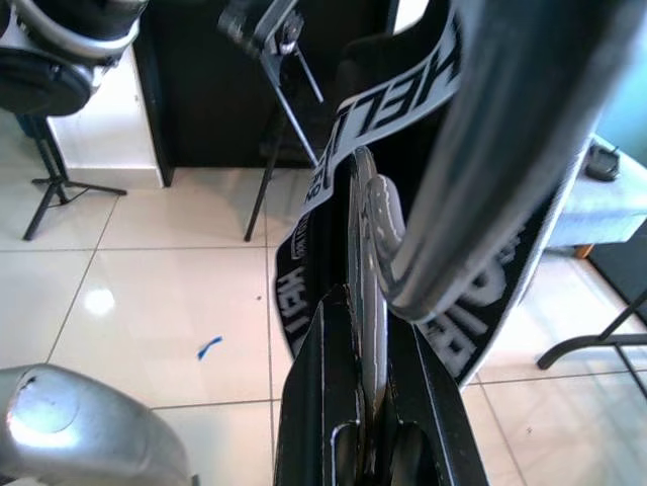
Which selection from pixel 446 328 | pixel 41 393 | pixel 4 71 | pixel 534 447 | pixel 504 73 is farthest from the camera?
pixel 534 447

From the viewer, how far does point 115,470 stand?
42.9cm

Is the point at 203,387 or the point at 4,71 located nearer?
the point at 4,71

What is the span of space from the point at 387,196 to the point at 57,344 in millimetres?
1193

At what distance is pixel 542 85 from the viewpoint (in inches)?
2.02

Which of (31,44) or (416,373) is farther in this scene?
(31,44)

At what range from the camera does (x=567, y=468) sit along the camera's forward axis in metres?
0.907

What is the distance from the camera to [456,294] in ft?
0.208

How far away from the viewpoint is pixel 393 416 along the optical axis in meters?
0.064

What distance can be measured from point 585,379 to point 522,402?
8.54 inches

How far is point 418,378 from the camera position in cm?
6.9

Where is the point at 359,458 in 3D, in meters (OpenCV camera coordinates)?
(0.006, 0.035, 0.065)

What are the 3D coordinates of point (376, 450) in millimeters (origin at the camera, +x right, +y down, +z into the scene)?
(9, 36, 68)

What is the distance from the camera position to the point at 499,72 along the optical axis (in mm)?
52

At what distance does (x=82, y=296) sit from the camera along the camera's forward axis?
3.689ft

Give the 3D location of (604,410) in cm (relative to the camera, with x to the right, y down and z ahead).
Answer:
(70.5, 43.2, 101.2)

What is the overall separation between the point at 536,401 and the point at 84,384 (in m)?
1.016

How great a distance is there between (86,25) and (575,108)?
0.298m

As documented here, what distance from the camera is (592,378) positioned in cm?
107.8

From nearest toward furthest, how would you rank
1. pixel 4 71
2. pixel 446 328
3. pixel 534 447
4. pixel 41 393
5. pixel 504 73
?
pixel 504 73 < pixel 446 328 < pixel 4 71 < pixel 41 393 < pixel 534 447

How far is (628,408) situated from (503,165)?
4.274 ft

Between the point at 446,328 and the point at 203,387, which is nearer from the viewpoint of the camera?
the point at 446,328

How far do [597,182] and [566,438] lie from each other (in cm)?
70.4
